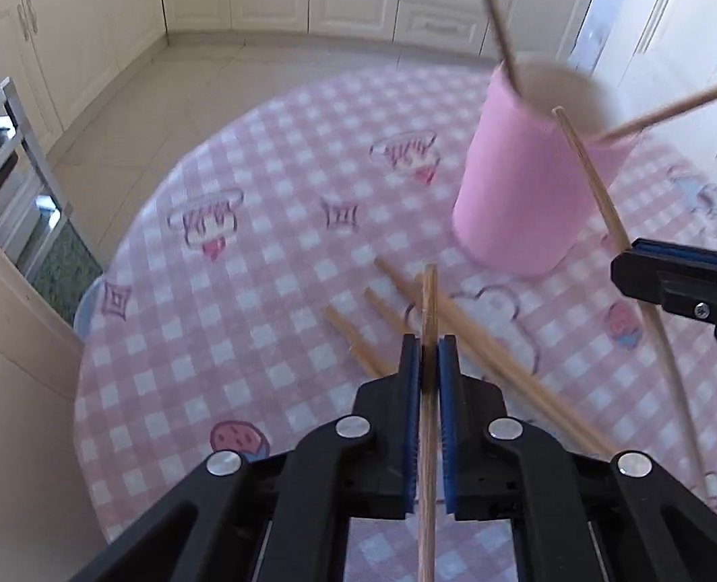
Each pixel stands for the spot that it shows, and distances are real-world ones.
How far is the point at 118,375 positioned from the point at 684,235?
411mm

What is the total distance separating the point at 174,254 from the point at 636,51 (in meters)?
0.835

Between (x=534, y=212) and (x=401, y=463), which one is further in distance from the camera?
(x=534, y=212)

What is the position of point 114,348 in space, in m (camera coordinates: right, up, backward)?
(-0.140, -0.036, -0.206)

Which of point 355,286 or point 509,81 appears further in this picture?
point 355,286

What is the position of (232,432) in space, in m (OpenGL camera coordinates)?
(-0.063, -0.069, -0.189)

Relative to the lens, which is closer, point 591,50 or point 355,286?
point 355,286

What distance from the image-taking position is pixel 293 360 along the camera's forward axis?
0.688 feet

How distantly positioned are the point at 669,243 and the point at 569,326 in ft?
0.361

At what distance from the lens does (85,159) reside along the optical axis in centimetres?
127.7

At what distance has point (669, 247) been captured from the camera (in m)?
0.116

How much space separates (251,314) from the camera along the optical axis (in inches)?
8.75

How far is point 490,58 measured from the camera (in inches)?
62.04

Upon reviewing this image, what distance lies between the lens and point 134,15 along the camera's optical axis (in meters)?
1.382

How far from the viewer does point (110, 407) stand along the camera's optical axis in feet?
0.620

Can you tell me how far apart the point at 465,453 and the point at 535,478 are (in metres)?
0.016

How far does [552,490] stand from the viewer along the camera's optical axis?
0.196 feet

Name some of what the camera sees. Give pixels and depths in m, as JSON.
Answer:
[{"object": "round table", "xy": [170, 300], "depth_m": 0.224}]
